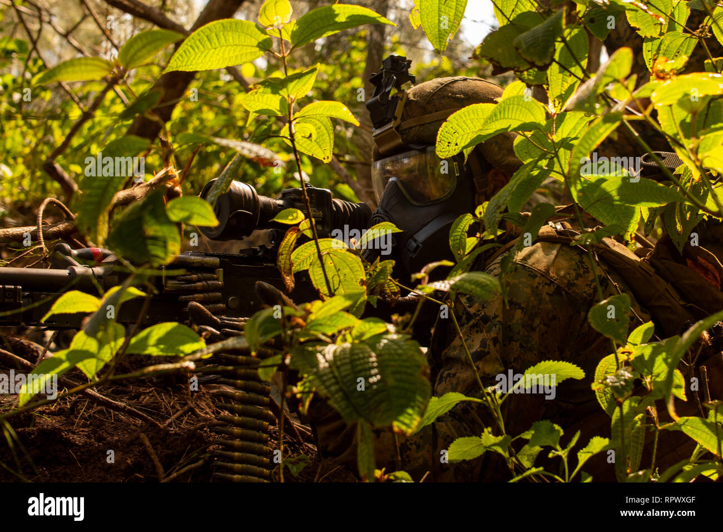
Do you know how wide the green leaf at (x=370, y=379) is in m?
0.07 meters.
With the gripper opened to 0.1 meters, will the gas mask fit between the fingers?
No.
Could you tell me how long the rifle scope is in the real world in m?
0.22 meters.
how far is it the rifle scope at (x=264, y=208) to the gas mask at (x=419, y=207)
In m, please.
0.26 meters.
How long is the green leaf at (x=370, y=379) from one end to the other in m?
0.12 meters.
